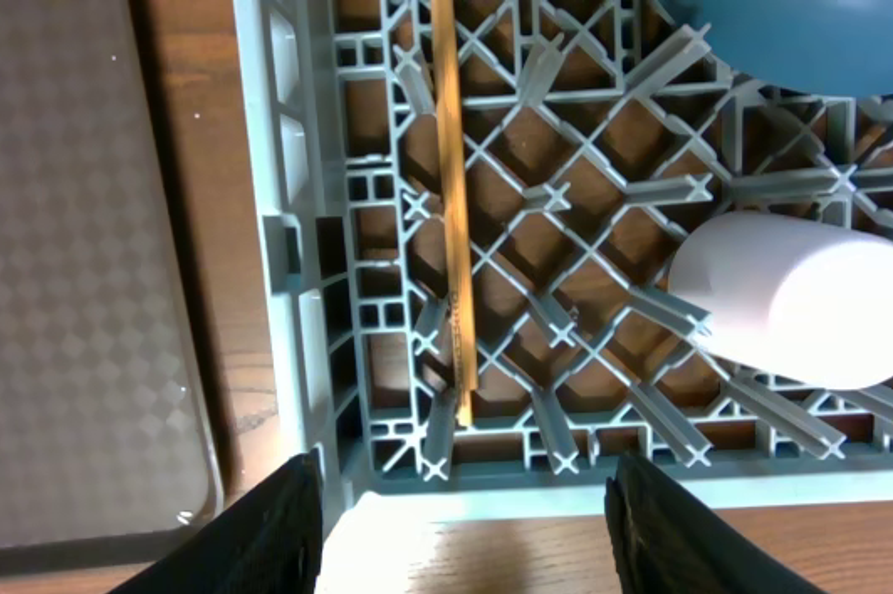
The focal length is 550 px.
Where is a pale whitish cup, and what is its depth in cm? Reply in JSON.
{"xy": [814, 292], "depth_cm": 19.1}
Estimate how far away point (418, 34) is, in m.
0.271
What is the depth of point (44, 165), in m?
0.297
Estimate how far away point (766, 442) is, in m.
0.301
